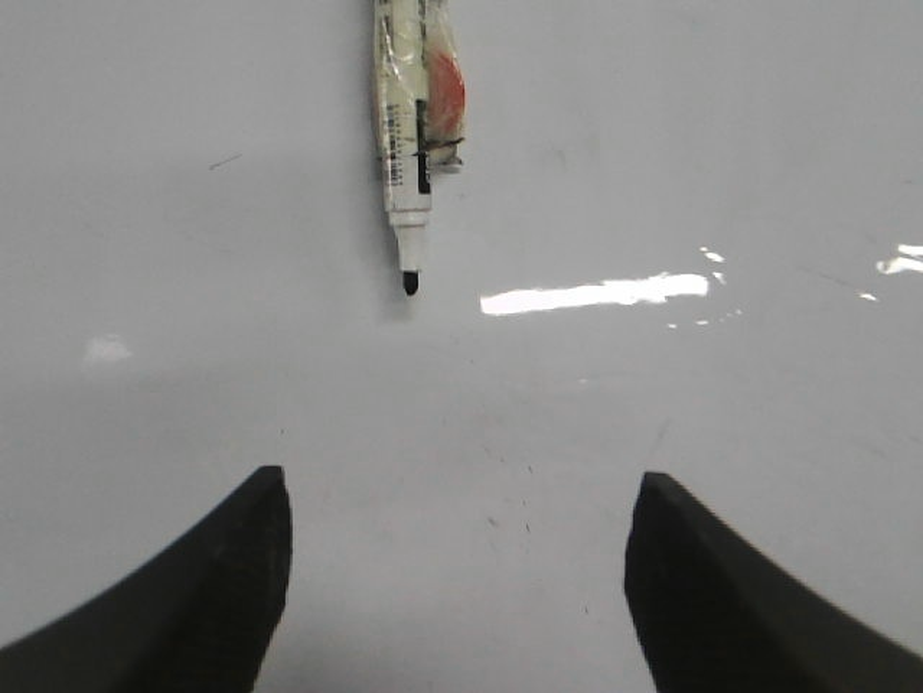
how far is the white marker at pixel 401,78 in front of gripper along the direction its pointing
Around 12 cm forward.

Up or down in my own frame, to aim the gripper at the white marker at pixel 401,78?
You'd move up.

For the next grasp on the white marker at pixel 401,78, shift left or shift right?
The answer is left.

